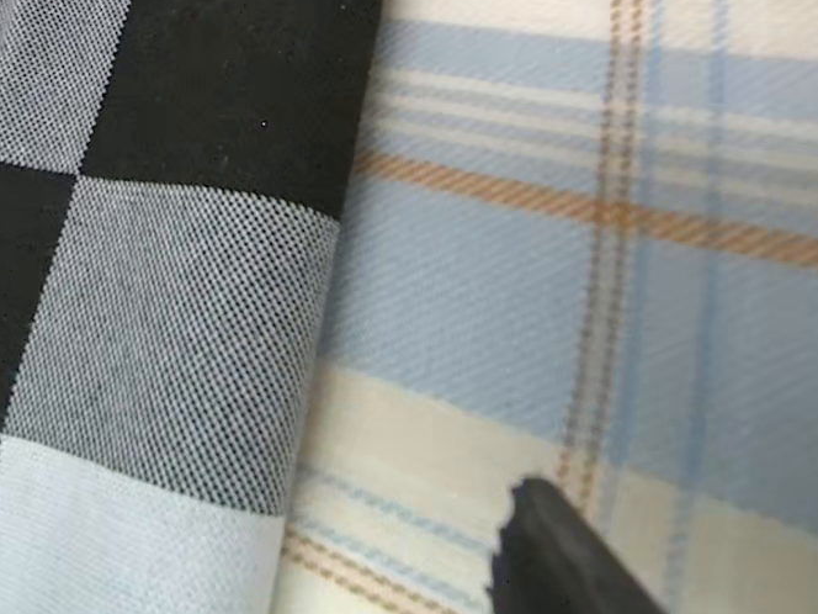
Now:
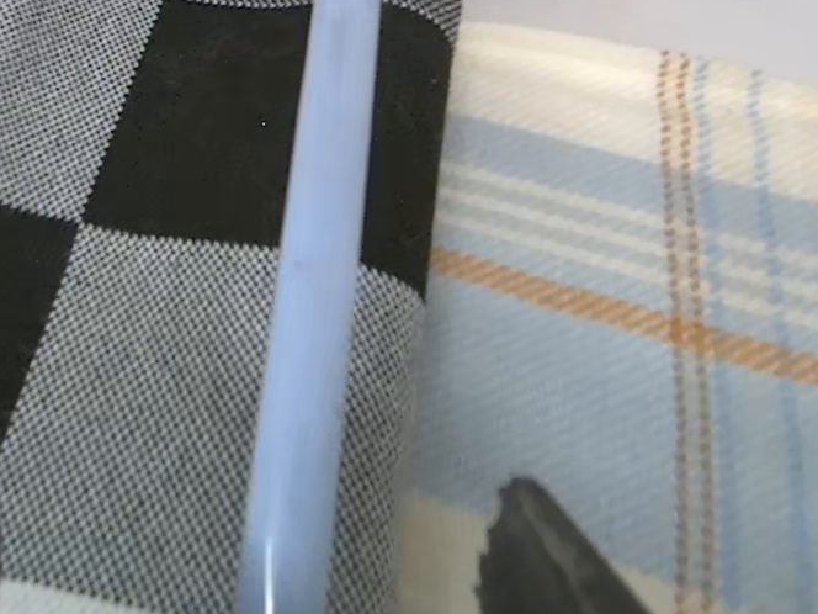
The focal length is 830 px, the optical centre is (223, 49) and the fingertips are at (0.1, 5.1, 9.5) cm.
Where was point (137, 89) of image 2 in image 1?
[120, 54]
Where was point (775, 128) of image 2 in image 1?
out of view
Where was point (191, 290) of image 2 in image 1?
[141, 224]
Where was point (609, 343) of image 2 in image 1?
[531, 229]
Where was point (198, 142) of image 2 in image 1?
[157, 96]
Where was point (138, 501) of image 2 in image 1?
[98, 386]
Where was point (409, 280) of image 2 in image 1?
[304, 200]
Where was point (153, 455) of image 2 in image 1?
[109, 353]
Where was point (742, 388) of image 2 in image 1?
[660, 263]
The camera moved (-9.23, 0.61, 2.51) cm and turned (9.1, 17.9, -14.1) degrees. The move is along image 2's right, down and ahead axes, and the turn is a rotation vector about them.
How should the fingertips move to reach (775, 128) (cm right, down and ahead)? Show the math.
Match in image 1: out of view, so can't triangulate
Depth: about 24.2 cm
Right of the camera = (x - centre x) * depth / focal length = (775 - 223) * 24.2 / 830 = 16.1 cm
Down from the camera = (y - centre y) * depth / focal length = (128 - 49) * 24.2 / 830 = 2.3 cm
Offset = (right, down, depth) - fingertips = (16.1, 2.3, 24.2) - (0.1, 5.1, 9.5) = (16.0, -2.8, 14.7) cm
Would the fingertips close on that exact spot? no
